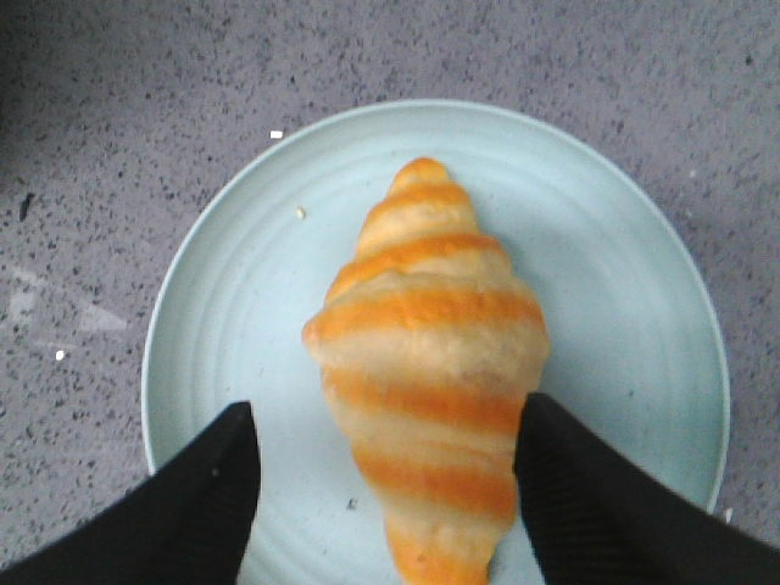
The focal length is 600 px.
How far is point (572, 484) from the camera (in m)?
0.088
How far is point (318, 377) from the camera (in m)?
0.223
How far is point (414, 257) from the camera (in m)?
0.197
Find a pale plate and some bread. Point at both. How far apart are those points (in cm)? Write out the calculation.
Pale plate: at (638, 362), depth ≈ 22.9 cm
Bread: at (427, 338), depth ≈ 18.3 cm
Offset across the image ≈ 8.4 cm
Depth offset = 22.9 - 18.3 = 4.6 cm
Distance = √(offset across the image² + depth offset²) = √(8.4² + 4.6²) = 9.6 cm
